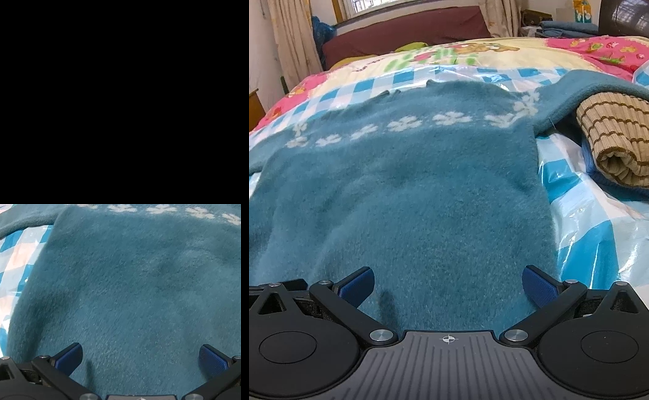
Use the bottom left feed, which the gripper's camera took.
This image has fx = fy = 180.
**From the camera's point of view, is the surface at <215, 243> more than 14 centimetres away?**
yes

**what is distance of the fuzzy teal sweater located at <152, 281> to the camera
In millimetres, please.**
Maybe 205 millimetres.

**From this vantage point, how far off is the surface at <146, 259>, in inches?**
I'd estimate 8.7 inches.

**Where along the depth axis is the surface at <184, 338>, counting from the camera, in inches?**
6.4 inches from the camera.

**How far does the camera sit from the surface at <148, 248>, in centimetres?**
It's about 23.0 centimetres away.

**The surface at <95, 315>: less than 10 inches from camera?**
yes

